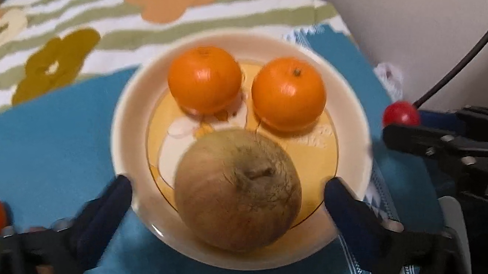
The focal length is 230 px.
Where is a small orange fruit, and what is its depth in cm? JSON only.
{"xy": [289, 95], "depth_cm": 15.6}
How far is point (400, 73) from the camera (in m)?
0.59
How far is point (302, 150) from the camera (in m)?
0.18
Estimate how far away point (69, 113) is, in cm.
18.6
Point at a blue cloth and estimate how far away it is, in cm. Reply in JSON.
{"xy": [42, 157], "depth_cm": 15.9}
